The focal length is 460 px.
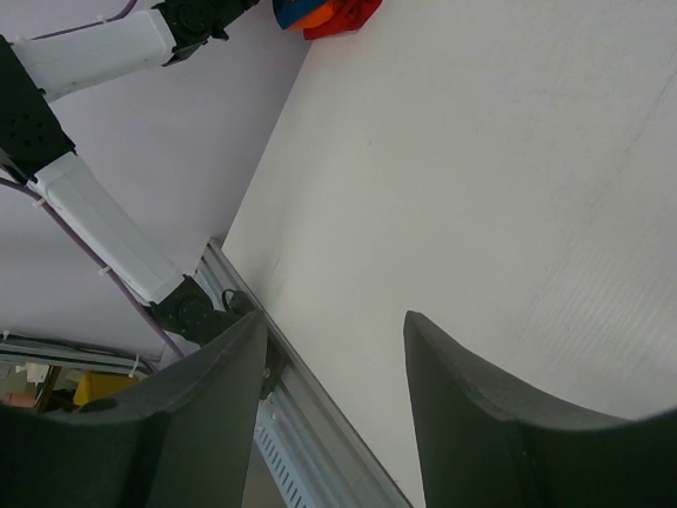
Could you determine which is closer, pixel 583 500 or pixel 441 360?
pixel 583 500

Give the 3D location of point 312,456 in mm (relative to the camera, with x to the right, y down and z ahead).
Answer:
(-29, 220, 489)

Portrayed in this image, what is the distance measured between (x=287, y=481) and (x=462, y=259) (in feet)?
1.05

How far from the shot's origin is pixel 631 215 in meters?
0.31

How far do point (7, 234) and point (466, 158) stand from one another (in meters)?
0.70

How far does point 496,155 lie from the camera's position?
41.4 cm

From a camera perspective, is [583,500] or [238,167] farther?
[238,167]

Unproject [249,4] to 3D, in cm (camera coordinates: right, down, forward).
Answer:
(-12.1, -34.1, 63.1)

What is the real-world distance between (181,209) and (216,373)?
0.82m

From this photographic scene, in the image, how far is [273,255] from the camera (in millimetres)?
685

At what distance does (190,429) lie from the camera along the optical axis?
71 mm

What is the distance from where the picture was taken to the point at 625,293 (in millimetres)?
302

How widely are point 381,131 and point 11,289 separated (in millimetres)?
654

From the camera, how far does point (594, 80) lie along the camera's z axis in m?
0.36

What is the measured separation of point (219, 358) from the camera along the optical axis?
3.80 inches

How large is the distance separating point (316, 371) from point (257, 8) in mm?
615

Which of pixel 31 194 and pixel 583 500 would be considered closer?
pixel 583 500

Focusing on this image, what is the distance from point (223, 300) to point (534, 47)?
517 millimetres

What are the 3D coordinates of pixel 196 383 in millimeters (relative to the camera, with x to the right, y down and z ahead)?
(-26, 24, 83)

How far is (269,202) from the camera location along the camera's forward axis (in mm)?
739

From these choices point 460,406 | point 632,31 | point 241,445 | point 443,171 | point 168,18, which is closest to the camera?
point 460,406

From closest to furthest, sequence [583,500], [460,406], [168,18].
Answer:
1. [583,500]
2. [460,406]
3. [168,18]

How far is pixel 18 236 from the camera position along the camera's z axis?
722 mm
